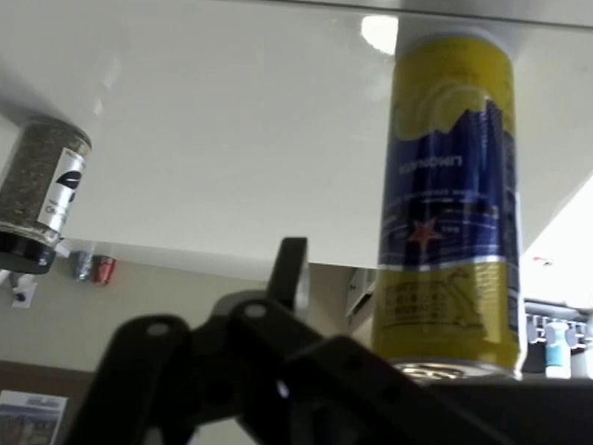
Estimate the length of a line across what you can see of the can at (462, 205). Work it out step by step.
Real size ≈ 5.5 cm
Edges: (382, 204), (517, 207)
Size in pixels = √((517 − 382)² + (207 − 204)²) = 135 px
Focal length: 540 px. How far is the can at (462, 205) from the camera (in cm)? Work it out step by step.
Distance from the camera = focal length × real size ÷ size in pixels = 540 × 5.5 ÷ 135 = 22.0 cm
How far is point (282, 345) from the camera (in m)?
0.10
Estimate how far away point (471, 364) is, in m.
0.19
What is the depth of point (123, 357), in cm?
9.9
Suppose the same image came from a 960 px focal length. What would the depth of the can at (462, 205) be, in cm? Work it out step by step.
Distance from the camera = focal length × real size ÷ size in pixels = 960 × 5.5 ÷ 135 = 39.1 cm
